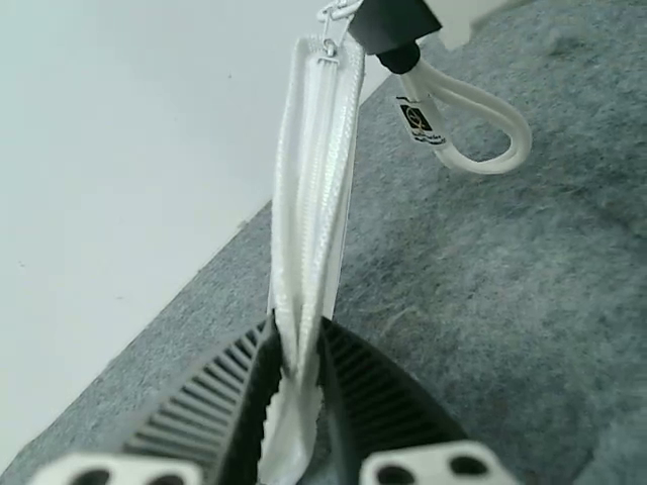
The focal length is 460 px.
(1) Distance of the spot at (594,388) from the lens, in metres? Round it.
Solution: 0.19
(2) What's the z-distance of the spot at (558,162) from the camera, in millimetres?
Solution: 265
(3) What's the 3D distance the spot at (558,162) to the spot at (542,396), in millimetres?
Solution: 139
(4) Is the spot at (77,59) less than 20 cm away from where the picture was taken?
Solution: Nope
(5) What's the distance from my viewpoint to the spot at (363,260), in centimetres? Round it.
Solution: 30
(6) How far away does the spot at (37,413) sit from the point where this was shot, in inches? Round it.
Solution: 16
